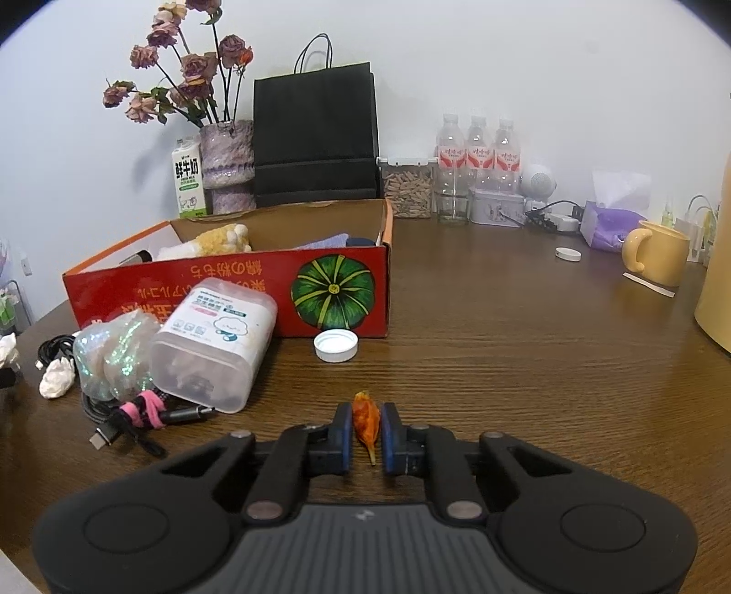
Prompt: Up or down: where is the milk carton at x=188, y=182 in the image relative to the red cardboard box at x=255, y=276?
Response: up

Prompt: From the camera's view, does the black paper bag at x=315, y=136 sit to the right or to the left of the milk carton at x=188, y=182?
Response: right

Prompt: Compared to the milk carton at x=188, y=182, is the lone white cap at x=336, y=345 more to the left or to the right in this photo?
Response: right

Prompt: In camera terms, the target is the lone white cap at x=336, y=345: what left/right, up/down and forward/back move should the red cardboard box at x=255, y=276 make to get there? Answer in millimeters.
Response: right by 58 millimeters, then down by 49 millimeters, then forward by 3 millimeters

